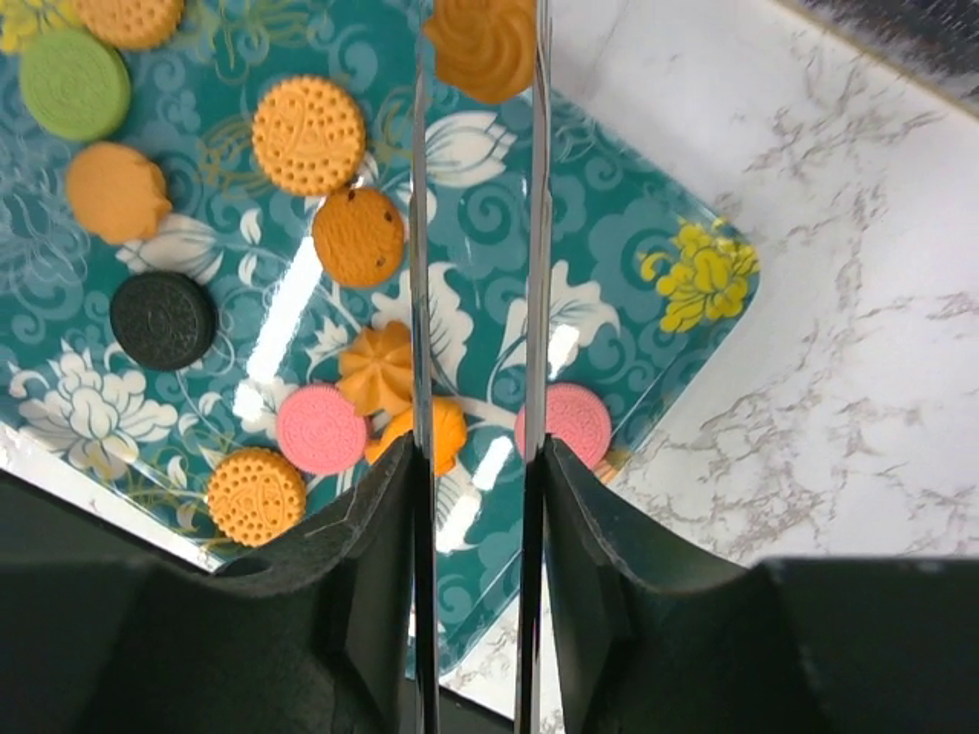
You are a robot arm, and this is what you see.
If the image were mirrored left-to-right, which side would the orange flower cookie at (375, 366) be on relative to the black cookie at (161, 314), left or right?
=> left
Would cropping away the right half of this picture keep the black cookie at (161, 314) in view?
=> yes
